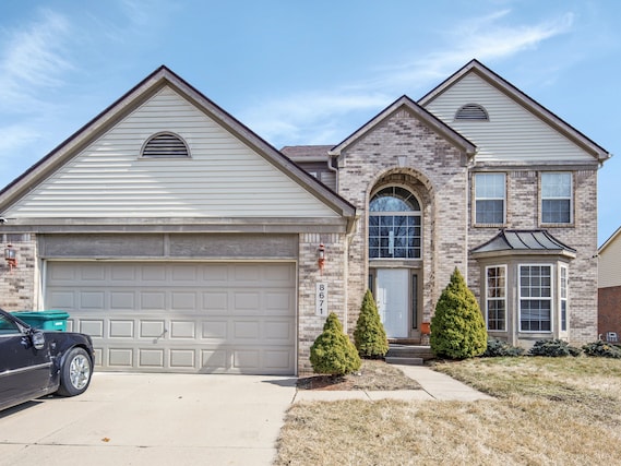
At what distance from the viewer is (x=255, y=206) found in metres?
10.1

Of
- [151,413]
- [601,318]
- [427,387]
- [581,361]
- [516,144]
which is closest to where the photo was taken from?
[151,413]

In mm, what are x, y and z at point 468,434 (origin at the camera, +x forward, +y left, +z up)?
(6165, -1940, -2478)

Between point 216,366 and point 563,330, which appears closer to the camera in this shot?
point 216,366

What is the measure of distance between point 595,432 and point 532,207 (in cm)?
1035

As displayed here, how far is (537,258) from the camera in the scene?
14261 millimetres

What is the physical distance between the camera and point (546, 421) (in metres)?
6.86

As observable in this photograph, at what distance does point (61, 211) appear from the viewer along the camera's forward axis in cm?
1017

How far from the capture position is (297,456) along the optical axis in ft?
17.3

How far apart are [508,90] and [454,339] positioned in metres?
8.42

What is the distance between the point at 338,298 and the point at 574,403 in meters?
4.29

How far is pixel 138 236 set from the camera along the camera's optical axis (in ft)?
33.2

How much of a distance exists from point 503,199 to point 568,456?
36.9 ft

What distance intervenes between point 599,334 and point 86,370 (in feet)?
74.8

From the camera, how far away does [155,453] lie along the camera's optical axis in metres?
5.42

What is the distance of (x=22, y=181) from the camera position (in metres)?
10.0

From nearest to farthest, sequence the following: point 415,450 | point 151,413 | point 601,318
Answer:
point 415,450
point 151,413
point 601,318

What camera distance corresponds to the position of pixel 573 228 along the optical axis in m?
15.8

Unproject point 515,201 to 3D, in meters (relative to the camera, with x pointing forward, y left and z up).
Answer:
(15.71, -6.39, 0.99)

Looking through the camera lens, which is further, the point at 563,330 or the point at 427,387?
the point at 563,330

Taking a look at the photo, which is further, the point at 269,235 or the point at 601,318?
the point at 601,318

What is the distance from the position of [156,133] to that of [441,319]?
8.24 m

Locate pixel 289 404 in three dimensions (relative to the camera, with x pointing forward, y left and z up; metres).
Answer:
(7.58, 0.32, -2.61)
